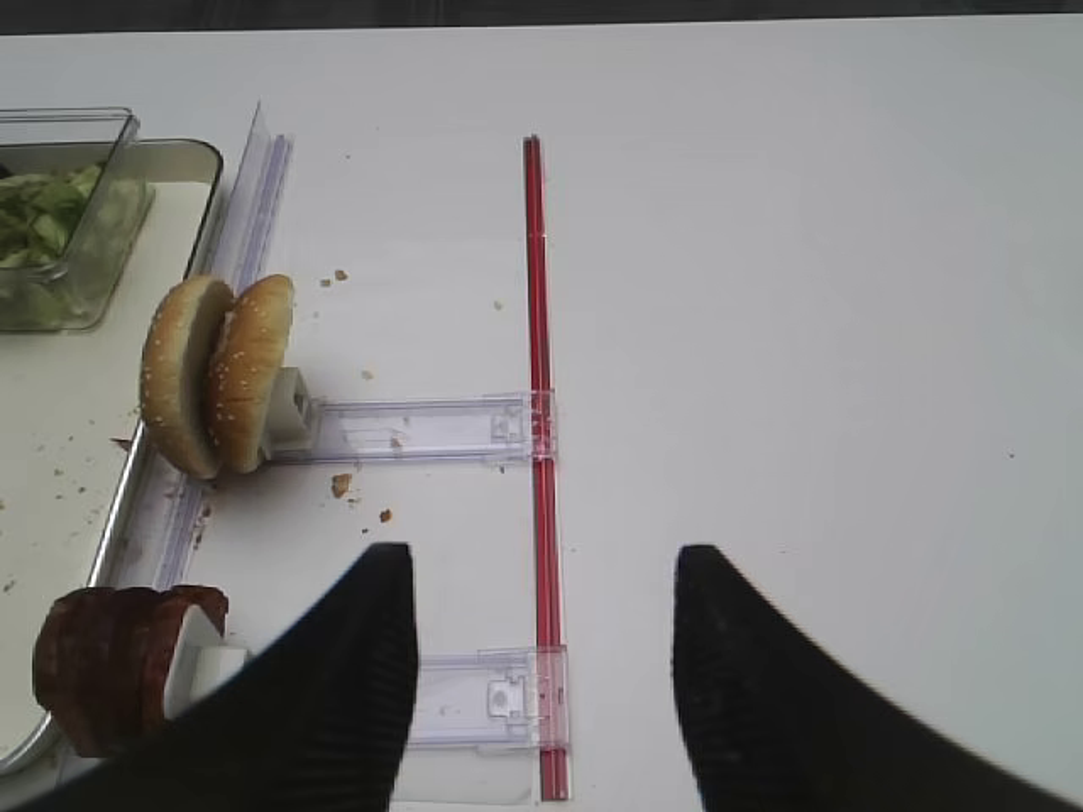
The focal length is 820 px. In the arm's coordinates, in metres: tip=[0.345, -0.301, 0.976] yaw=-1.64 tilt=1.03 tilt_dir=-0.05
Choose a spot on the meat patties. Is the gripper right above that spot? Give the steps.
Meat patties: at (110, 667)
Going straight down, the gripper lands: below the image
Offset right in the image ≈ -0.147 m
Offset up in the image ≈ 0.037 m
Image right, in the arm's axes = (cos(yaw), sin(yaw)) = (cos(-1.64), sin(-1.64)) = (-0.069, -0.998)
Image up, in the arm's axes = (-sin(yaw), cos(yaw)) = (0.998, -0.069)
Move = offset right · image right + offset up · image up = -0.147 · (-0.069, -0.998) + 0.037 · (0.998, -0.069) = (0.047, 0.144) m
Goal = tip + move = (0.345, -0.301) + (0.047, 0.144) = (0.392, -0.157) m
Length of the move = √(0.047² + 0.144²) = 0.151 m
Lined up (within 0.02 m)? 0.151 ≥ 0.02, so no
